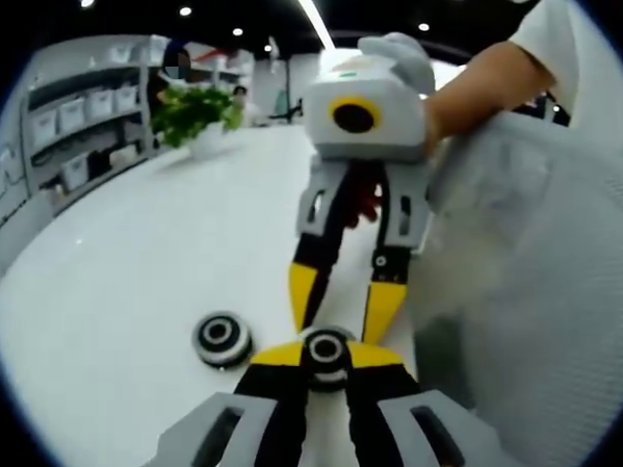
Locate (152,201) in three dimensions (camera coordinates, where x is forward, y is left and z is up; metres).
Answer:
(0.403, 0.360, 0.075)

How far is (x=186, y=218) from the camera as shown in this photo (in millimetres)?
315

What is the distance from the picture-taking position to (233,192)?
395 mm

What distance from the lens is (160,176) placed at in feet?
1.931

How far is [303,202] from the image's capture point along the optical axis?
160mm

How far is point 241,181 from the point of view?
0.445 m

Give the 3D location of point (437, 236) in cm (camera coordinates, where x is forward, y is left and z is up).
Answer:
(22.6, -14.4, -0.3)

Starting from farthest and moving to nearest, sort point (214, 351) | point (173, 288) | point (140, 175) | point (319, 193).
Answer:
point (140, 175), point (173, 288), point (319, 193), point (214, 351)

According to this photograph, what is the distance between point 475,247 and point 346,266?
13.1cm

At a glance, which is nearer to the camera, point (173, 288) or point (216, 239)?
point (173, 288)

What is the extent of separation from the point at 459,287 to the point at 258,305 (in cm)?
18.4

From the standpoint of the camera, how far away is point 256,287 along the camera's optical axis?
192 mm

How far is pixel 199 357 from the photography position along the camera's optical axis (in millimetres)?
129

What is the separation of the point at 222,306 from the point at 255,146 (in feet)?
2.645

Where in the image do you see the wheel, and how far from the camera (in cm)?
(327, 355), 11.8 cm

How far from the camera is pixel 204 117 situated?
0.613m

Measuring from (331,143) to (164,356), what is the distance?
0.653 ft

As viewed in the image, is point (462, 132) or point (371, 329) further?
point (462, 132)
